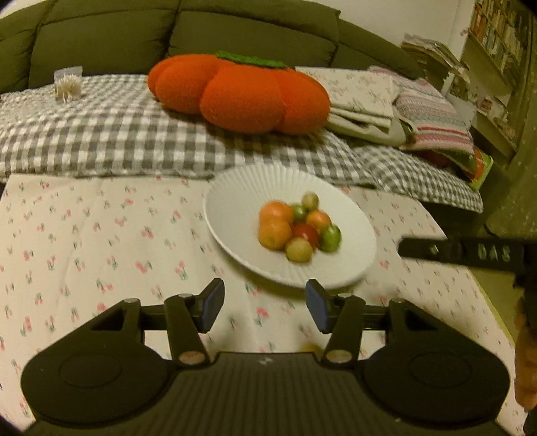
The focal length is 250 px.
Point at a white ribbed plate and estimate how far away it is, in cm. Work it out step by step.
Location: (235, 208)
Opposite edges: (208, 191), (373, 263)
Size in pixels = √((373 - 208)² + (263 - 191)²) = 180 px
True size ≈ 20.4 cm
Distance = focal length × true size / size in pixels = 250 × 20.4 / 180 = 28.3 cm
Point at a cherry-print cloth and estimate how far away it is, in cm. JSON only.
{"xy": [101, 241], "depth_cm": 23.5}
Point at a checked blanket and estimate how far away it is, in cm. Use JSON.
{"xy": [101, 134], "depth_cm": 30.2}
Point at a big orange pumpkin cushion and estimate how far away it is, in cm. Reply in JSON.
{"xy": [242, 91], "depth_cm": 32.7}
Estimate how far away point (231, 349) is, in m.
0.19
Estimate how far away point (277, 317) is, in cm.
22.8
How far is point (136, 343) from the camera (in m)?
0.06
